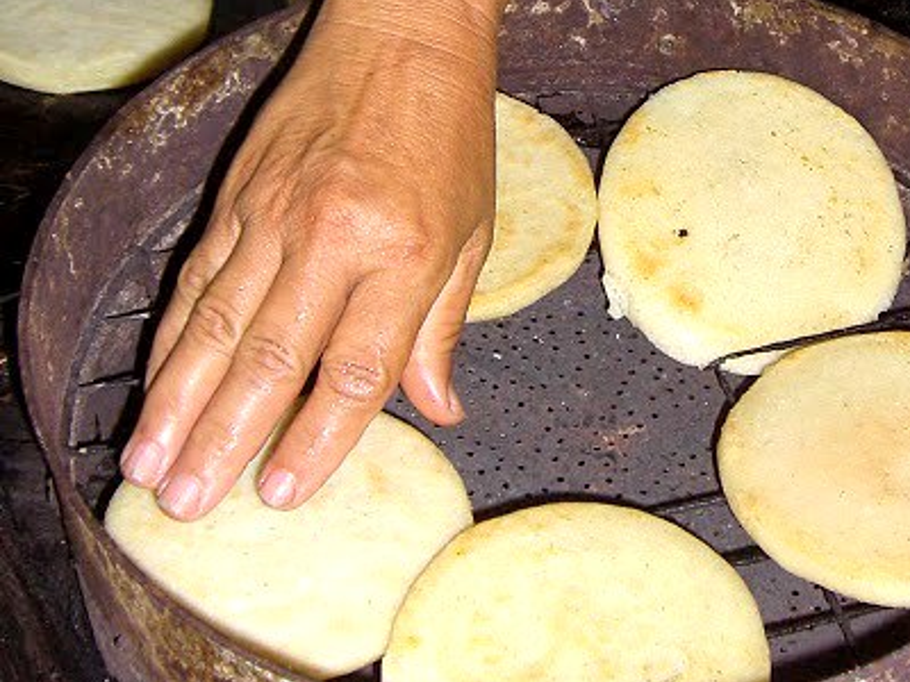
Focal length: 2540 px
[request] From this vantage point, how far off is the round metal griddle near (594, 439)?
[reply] 77.3 centimeters.
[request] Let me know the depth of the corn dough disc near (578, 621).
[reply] 69.8 centimeters.
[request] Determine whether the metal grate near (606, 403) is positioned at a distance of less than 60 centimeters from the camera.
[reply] No.
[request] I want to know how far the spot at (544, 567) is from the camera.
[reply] 70.9 centimeters.
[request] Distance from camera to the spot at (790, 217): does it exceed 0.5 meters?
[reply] Yes.
